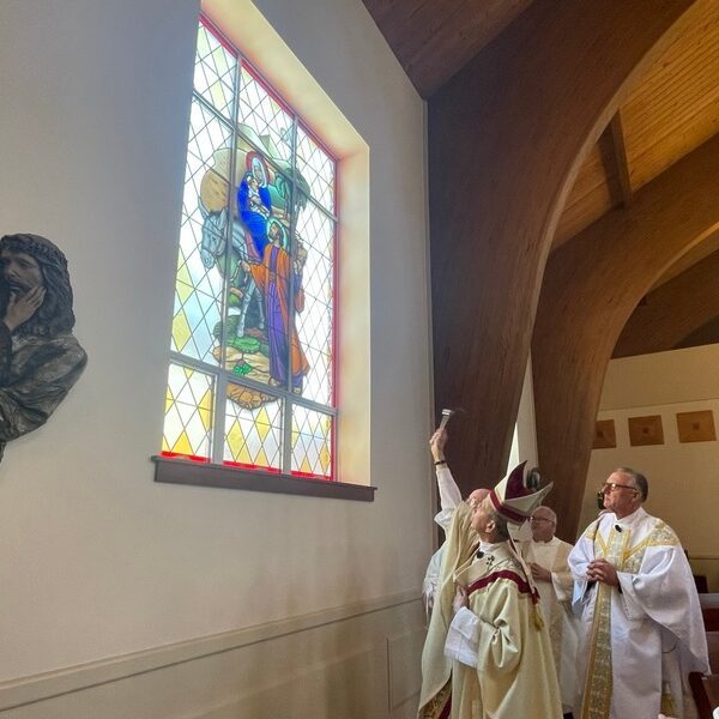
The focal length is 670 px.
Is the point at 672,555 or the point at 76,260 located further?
the point at 672,555

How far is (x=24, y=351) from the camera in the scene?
6.08ft

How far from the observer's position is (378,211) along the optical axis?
4664 mm

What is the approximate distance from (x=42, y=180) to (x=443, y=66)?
14.2 ft

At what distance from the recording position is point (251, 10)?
11.4 ft

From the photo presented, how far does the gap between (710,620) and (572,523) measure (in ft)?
11.5

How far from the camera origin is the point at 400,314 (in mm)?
4832

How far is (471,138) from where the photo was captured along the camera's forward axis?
18.1ft

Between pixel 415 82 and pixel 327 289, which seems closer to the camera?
pixel 327 289

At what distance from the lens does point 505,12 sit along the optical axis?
213 inches

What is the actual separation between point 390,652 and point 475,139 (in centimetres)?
393

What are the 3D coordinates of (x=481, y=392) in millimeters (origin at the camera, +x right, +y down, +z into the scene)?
(930, 252, 5129)

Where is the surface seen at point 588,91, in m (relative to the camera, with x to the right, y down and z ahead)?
(1.78, -2.08, 5.22)

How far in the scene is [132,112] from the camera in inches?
97.7

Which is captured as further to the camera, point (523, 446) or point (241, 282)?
point (523, 446)

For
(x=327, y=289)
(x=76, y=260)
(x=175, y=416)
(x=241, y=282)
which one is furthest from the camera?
(x=327, y=289)

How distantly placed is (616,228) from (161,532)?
303 inches

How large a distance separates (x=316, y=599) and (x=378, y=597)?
72 centimetres

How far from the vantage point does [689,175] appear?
8.36m

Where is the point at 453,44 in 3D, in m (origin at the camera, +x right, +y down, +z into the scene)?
(0.76, -2.55, 5.44)

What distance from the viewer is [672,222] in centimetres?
827

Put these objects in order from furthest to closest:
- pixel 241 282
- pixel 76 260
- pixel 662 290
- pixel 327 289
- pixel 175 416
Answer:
pixel 662 290
pixel 327 289
pixel 241 282
pixel 175 416
pixel 76 260

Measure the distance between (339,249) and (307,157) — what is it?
63 centimetres
